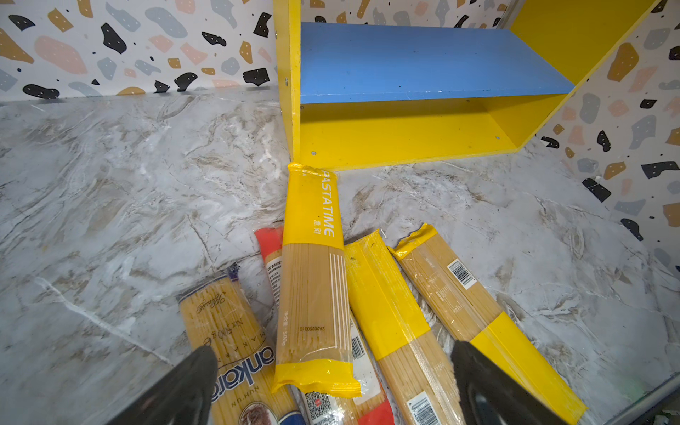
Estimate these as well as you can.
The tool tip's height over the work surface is 23 centimetres.
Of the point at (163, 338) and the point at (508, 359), the point at (508, 359) is higher.
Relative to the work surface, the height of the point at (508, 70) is 14 centimetres.
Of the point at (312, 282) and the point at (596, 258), the point at (312, 282) is higher.
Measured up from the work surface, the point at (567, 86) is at 14 centimetres.
